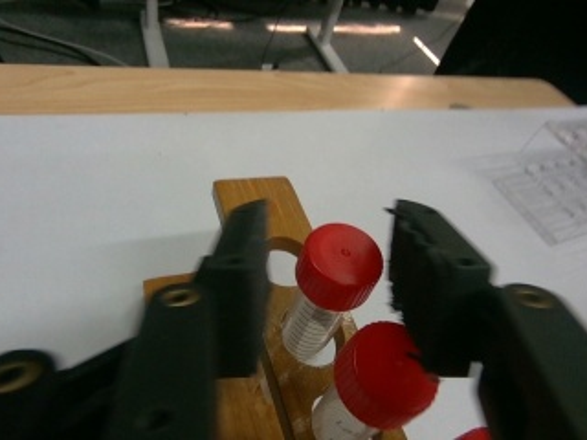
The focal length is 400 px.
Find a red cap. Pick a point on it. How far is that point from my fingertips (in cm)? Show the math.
Where the fingertips would meet: at (327, 247), depth ≈ 11.4 cm
Red cap: at (340, 259), depth ≈ 8.7 cm
Ahead = object depth - fingertip depth = 8.7 - 11.4 = -2.7 cm
Right of the fingertips ≈ 0.1 cm
Down from the fingertips ≈ 0.1 cm
Total distance = √(ahead² + right² + down²) = √((-2.7)² + 0.1² + 0.1²) = 2.7 cm
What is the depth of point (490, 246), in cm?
31.9
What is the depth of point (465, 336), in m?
0.07
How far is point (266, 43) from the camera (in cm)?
173.6
